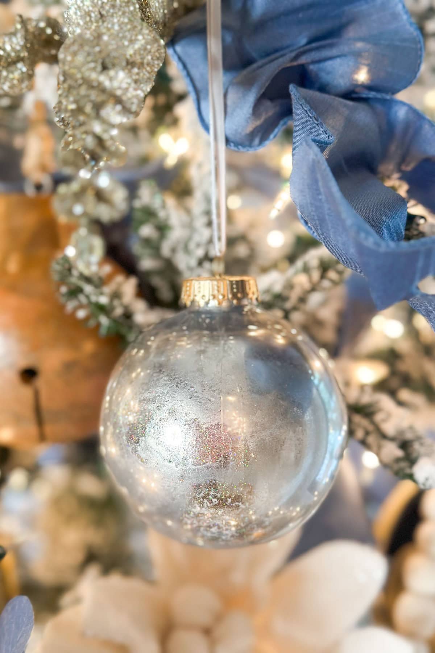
In this picture, how far from the camera is the surface at (230, 482)? The camera is 23.3 centimeters from the surface at (230, 482).
In this picture, how far from the camera is the glass ball ornament at (223, 420)? The camera is 23.3 centimeters from the glass ball ornament at (223, 420).
In this picture, how far from the camera is the gold ornament cap at (219, 291)? The camera is 25.4 centimeters from the gold ornament cap at (219, 291).
In this picture, how far from the camera is the surface at (262, 221)? The camera is 38.0 centimeters from the surface at (262, 221).
In this picture, how far from the camera is the surface at (210, 393)? The camera is 23.4 centimeters from the surface at (210, 393).
